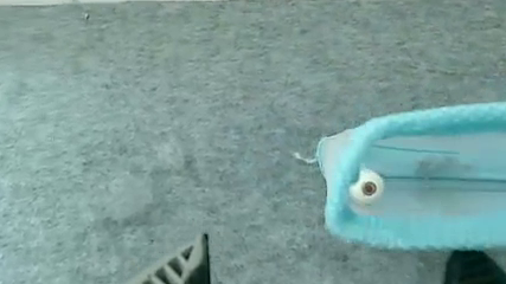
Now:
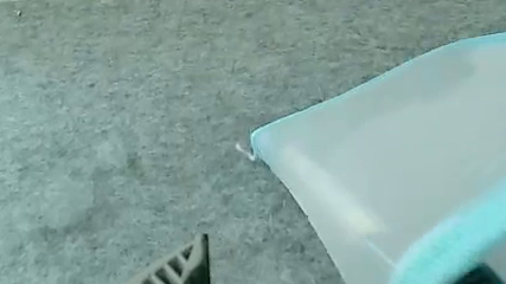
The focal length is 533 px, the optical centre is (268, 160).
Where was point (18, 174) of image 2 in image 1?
[82, 167]
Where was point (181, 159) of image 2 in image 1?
[234, 164]
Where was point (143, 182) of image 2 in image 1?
[199, 184]
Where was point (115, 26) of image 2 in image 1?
[177, 34]
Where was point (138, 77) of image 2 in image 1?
[196, 84]
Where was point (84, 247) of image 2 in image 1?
[142, 239]
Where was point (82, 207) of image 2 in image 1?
[141, 202]
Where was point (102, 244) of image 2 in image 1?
[159, 238]
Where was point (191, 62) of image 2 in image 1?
[247, 72]
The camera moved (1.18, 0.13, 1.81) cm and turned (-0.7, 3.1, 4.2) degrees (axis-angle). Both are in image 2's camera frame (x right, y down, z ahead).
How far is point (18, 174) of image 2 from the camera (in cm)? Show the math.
Same point in image 1: (82, 167)
Lens distortion: small
Corrected for the turn = (82, 167) rotated by (0.7, -3.1, -4.2) degrees = (50, 176)
Disparity in x = 50 - 18 = 32 px
Pixels from centre = 50 - 268 = -218 px
Depth = (focal length × move right - pixels from centre × move ahead) / disparity = (533 × 1.18 - (-218) × 1.81) / 32 = (628.94 - (-394.58)) / 32 = 1023.52 / 32 = 32.0 cm
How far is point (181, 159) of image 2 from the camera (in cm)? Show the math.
Same point in image 1: (234, 164)
Lens distortion: small
Corrected for the turn = (234, 164) rotated by (0.7, -3.1, -4.2) degrees = (205, 161)
Disparity in x = 205 - 181 = 24 px
Pixels from centre = 205 - 268 = -63 px
Depth = (focal length × move right - pixels from centre × move ahead) / disparity = (533 × 1.18 - (-63) × 1.81) / 24 = (628.94 - (-114.03)) / 24 = 742.97 / 24 = 31.0 cm
